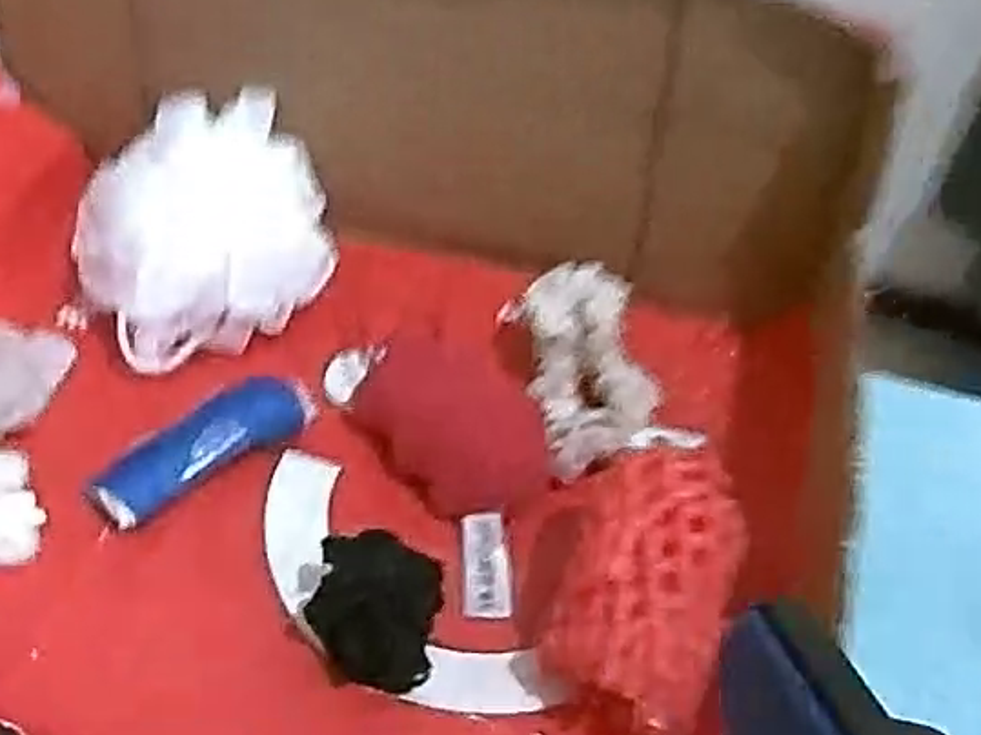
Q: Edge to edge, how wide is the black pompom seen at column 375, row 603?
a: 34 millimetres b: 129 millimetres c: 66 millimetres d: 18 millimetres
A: a
